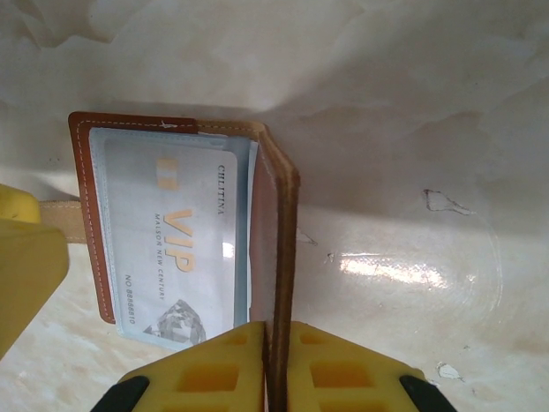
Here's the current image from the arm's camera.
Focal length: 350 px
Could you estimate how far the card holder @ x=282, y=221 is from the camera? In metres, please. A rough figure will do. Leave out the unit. 0.06
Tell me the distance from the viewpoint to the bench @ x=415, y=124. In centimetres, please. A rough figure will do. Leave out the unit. 11
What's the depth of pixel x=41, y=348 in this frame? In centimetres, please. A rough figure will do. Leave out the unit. 21
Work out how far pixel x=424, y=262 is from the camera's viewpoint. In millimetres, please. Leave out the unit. 128
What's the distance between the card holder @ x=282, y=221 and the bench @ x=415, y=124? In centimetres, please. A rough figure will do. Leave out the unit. 8
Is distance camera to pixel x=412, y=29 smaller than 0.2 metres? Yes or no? yes
